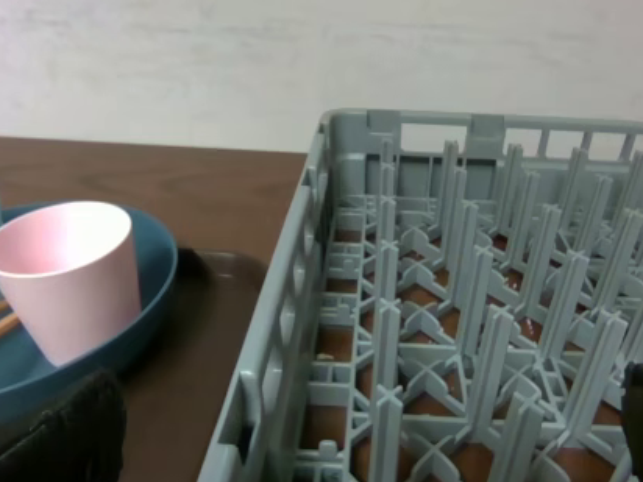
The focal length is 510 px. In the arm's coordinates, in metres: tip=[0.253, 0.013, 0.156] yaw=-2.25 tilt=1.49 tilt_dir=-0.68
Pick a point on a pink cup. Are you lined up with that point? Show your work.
Pink cup: at (74, 275)
Spot straight below the gripper: below the image
Error right in the image ≈ -0.148 m
Error up in the image ≈ 0.145 m
Image right, in the arm's axes = (cos(yaw), sin(yaw)) = (cos(-2.25), sin(-2.25)) = (-0.628, -0.778)
Image up, in the arm's axes = (-sin(yaw), cos(yaw)) = (0.778, -0.628)
Move = error right * image right + error up * image up = -0.148 * (-0.628, -0.778) + 0.145 * (0.778, -0.628) = (0.206, 0.024) m
Target = tip + move = (0.253, 0.013) + (0.206, 0.024) = (0.459, 0.037) m
Length of the move = sqrt(0.206^2 + 0.024^2) = 0.207 m
Lined up (within 0.02 m)? 0.207 >= 0.02, so no
